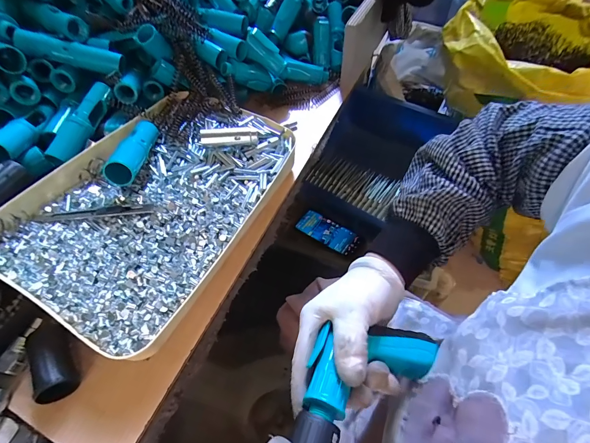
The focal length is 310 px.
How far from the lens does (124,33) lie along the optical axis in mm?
447

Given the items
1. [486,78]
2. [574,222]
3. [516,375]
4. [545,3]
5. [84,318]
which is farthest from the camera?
[545,3]

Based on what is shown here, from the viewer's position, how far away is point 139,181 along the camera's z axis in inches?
15.03

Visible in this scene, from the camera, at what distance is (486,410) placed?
0.653ft

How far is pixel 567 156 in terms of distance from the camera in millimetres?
244

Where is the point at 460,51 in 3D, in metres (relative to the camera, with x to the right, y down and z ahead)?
(0.304, -0.312, 0.571)

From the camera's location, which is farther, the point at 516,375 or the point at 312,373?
the point at 312,373

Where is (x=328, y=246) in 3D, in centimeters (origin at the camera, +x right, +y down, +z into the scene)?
(7.9, 5.8, 72.9)

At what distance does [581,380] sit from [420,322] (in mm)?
285

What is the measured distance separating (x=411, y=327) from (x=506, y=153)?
0.26m

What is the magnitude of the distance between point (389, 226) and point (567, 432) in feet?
0.64

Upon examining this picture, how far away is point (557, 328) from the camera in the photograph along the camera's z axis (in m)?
0.20

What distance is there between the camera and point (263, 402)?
75.1 centimetres

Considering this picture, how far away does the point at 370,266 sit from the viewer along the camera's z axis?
0.969 ft

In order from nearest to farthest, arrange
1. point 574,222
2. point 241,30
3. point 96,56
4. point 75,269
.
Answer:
point 574,222
point 75,269
point 96,56
point 241,30

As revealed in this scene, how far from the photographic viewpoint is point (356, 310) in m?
0.26

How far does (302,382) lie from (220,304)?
0.407ft

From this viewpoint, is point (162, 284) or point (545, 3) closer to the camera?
point (162, 284)

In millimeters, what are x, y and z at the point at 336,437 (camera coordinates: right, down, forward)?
(29, 150, 216)

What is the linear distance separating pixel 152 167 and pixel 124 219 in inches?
3.79

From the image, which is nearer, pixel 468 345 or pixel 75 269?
pixel 468 345

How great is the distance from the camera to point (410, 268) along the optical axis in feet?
1.07

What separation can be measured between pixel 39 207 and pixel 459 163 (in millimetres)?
459
